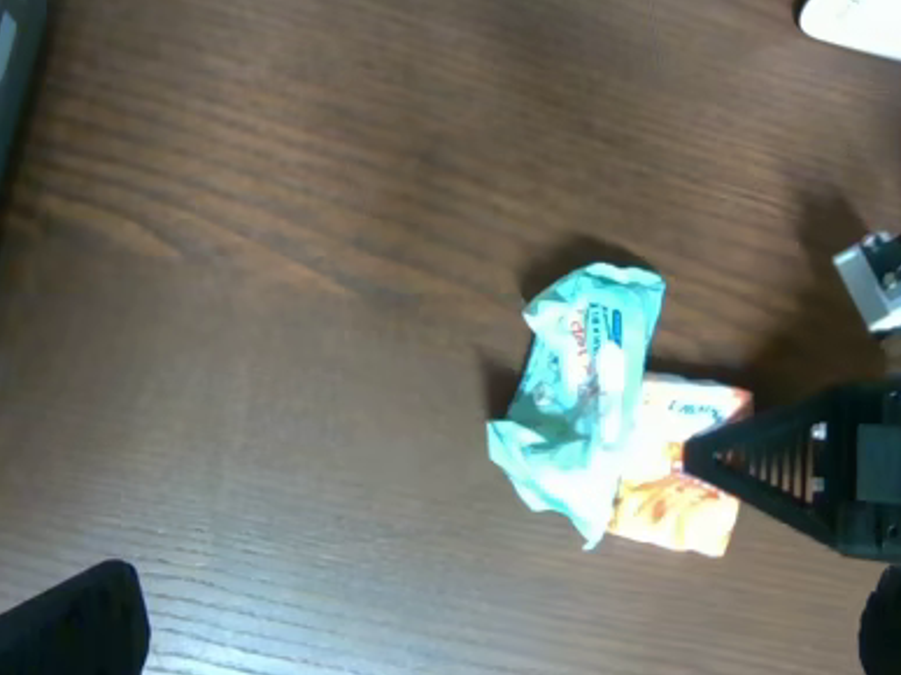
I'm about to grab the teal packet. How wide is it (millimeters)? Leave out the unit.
51
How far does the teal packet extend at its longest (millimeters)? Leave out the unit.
112
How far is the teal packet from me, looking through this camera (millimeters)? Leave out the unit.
315
